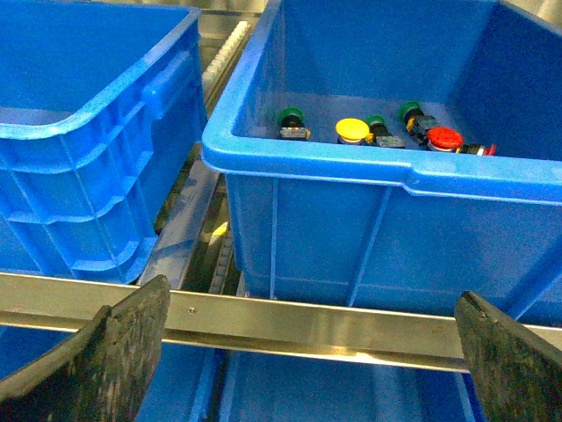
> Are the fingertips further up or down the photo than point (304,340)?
Up
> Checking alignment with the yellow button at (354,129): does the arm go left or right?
right
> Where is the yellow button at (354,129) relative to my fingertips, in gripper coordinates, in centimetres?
8.3 to the right, 5.3 down, 34.3 forward
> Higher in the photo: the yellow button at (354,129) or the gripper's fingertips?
The yellow button at (354,129)
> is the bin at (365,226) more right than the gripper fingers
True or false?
True
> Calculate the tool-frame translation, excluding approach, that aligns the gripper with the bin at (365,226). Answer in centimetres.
4.6 to the right, 4.8 down
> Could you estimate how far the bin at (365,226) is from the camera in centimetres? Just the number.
22.3
